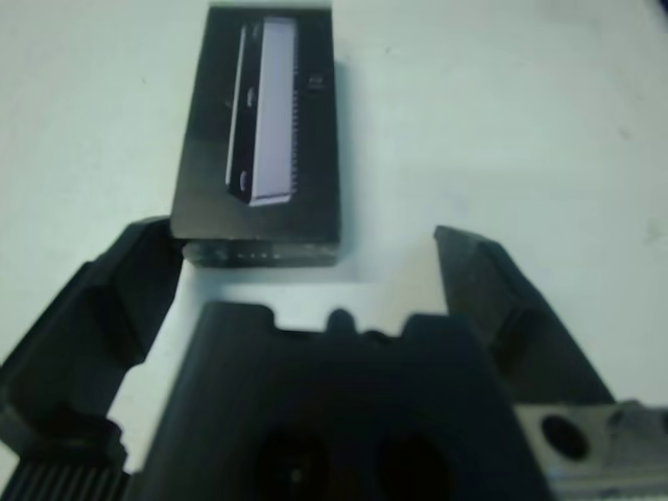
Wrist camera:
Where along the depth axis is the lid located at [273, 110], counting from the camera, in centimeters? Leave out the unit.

11.7

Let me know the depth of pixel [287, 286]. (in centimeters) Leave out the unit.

11.5

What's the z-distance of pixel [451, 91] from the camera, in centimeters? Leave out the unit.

14.7

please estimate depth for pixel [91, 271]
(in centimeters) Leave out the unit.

7.1

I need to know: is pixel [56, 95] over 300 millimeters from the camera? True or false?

False

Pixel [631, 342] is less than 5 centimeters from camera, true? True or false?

False

